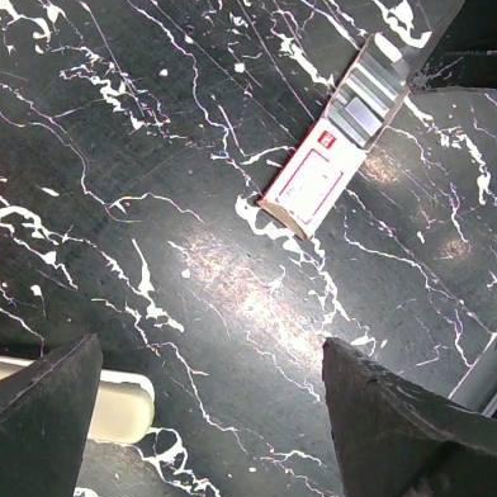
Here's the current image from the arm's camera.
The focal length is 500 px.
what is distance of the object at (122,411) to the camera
Roughly 9.8 in.
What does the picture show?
A gripper's dark fingers above a black, white-veined marble-look surface, with a small red and white box holding grey contents and a cream-coloured rounded object at the left edge.
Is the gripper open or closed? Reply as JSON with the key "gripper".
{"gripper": "open"}
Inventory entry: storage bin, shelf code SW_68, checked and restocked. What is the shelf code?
SW_68
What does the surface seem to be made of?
Black marble or a marble-look material
